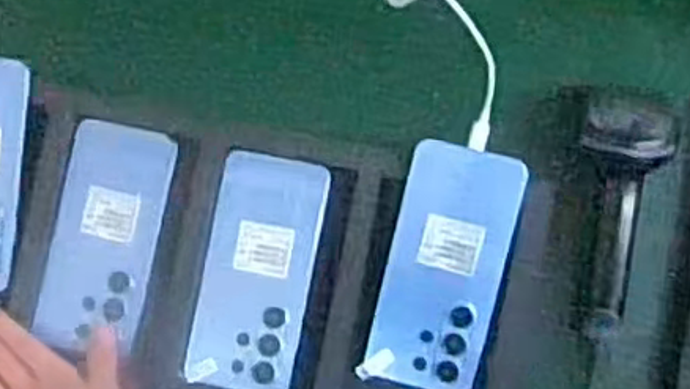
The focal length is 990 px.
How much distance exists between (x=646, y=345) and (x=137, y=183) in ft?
1.218

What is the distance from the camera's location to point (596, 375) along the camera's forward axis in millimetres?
669

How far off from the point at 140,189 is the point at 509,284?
0.890 ft

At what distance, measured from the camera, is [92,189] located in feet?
2.364

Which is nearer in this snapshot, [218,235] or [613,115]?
[613,115]

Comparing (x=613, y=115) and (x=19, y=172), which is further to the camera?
(x=19, y=172)

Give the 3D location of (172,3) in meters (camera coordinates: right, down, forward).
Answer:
(-0.120, -0.133, 0.696)

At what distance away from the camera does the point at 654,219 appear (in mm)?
657

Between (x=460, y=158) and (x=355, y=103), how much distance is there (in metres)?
0.084

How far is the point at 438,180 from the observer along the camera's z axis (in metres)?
0.681

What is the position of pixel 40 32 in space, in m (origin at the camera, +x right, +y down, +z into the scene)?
(-0.215, -0.114, 0.702)

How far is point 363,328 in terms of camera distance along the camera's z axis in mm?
697

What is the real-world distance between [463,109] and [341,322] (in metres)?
0.171

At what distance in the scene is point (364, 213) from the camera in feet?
2.301

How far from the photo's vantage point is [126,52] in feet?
2.313

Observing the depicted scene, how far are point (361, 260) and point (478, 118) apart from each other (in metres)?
0.128

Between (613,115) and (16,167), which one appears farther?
(16,167)

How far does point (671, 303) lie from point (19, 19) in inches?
19.30

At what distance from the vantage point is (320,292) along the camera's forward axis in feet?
2.309

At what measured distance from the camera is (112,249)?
28.31 inches

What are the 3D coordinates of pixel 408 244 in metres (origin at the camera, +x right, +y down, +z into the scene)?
(0.044, 0.035, 0.687)
